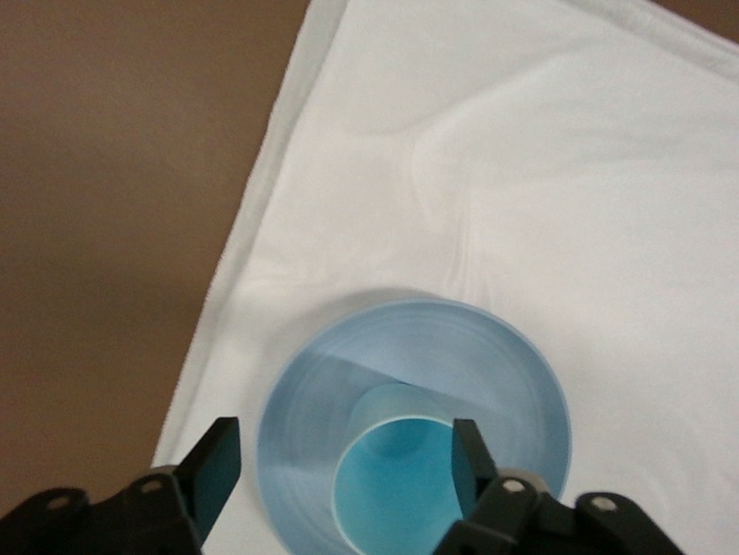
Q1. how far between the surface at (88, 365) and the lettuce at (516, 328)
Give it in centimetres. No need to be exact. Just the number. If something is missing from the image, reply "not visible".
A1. not visible

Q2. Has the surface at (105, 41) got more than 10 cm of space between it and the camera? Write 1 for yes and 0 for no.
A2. 1

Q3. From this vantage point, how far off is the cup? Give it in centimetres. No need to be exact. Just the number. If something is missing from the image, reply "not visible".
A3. 27

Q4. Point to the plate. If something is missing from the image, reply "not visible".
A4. (520, 382)

